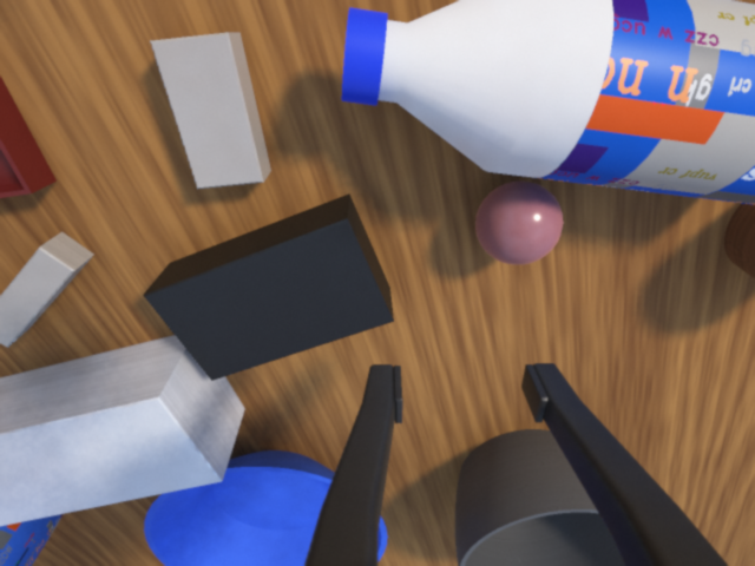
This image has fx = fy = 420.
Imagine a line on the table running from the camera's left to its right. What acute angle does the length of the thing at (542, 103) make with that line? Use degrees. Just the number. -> 7
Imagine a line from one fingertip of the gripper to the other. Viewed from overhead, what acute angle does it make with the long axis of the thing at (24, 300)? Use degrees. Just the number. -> 41
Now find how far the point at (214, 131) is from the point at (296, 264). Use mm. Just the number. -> 66
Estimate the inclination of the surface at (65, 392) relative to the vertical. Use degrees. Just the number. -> 0
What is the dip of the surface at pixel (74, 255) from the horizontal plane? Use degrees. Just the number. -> 90
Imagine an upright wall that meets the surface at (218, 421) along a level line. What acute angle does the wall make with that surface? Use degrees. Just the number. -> 0
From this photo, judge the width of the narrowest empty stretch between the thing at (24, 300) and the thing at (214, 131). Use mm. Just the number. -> 81
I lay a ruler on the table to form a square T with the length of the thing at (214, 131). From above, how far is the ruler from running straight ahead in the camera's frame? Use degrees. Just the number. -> 85
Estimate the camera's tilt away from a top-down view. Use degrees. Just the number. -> 31
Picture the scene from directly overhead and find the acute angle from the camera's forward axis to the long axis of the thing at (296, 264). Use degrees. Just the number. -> 72
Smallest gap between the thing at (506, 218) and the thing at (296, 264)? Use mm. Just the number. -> 52
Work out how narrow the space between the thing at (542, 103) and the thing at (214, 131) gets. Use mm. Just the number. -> 42
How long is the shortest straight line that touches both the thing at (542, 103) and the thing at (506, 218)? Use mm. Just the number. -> 9
